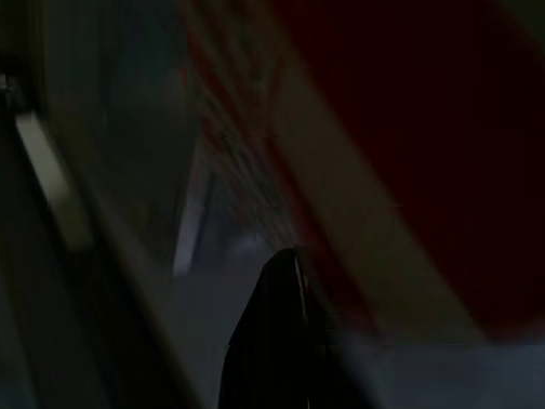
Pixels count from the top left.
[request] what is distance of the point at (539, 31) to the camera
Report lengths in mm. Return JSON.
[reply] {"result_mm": 78}
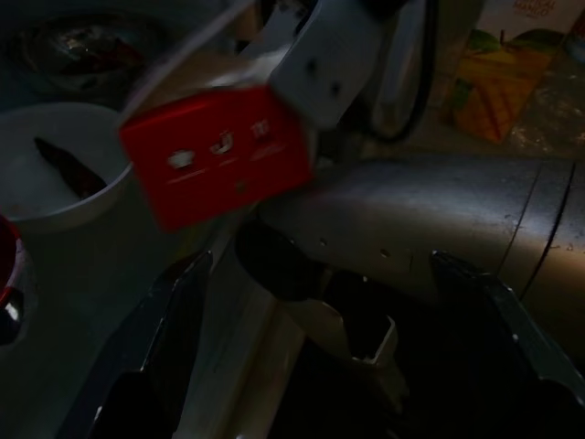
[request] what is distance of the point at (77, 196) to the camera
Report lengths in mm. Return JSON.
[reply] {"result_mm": 345}
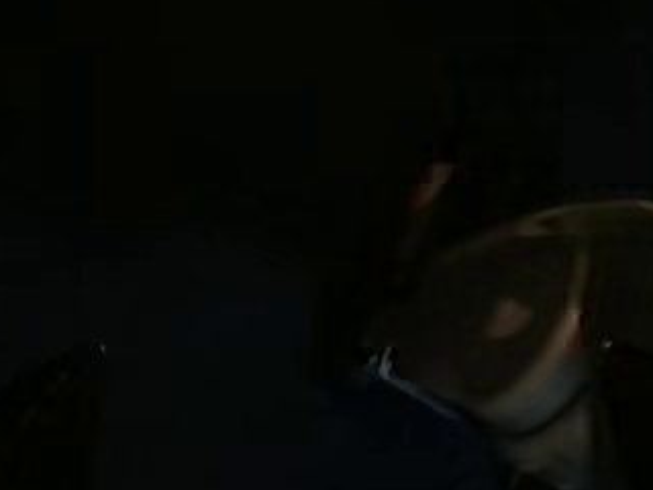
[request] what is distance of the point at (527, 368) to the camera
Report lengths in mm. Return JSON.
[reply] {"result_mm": 283}
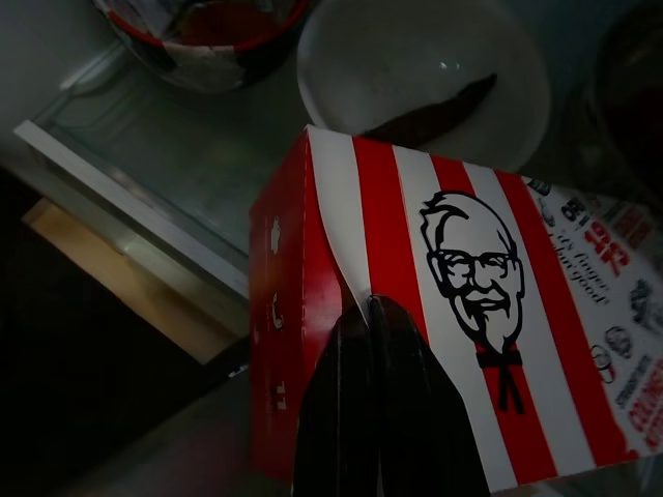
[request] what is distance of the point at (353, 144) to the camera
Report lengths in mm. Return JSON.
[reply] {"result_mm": 140}
